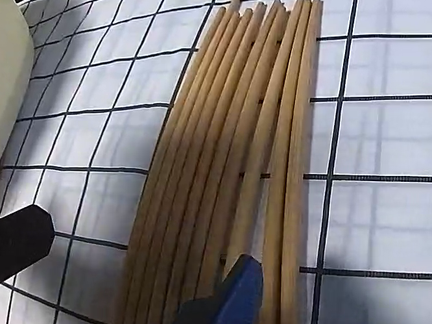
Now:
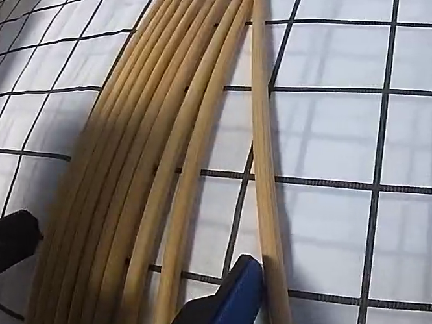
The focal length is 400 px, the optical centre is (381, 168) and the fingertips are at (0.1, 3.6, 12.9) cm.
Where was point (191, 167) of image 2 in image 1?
[278, 171]
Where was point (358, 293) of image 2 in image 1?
out of view
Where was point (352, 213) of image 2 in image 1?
[427, 202]
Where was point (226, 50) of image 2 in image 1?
[293, 64]
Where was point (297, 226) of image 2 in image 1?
[379, 216]
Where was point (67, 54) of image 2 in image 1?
[124, 74]
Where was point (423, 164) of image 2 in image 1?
out of view
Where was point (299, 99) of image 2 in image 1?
[368, 107]
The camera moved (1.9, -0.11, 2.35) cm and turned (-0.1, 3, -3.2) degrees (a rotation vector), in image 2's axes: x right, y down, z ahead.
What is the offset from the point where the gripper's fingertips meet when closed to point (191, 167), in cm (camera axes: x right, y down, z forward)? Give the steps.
In image 1: (278, 171)
Lens distortion: too large to triangulate
Depth ≈ 13.8 cm
Right of the camera ≈ -7.1 cm
Down from the camera ≈ -0.1 cm
From the fingertips = (right, down, depth) − fingertips = (-7.1, -0.1, 13.8) − (0.1, 3.6, 12.9) = (-7.2, -3.7, 0.9) cm
Between the fingers? no
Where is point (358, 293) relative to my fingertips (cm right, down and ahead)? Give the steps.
In image 1: out of view, so can't triangulate
Depth ≈ 12.0 cm
Right of the camera ≈ -0.7 cm
Down from the camera ≈ 3.9 cm
From the fingertips = (right, down, depth) − fingertips = (-0.7, 3.9, 12.0) − (0.1, 3.6, 12.9) = (-0.8, 0.3, -0.9) cm
Between the fingers? yes
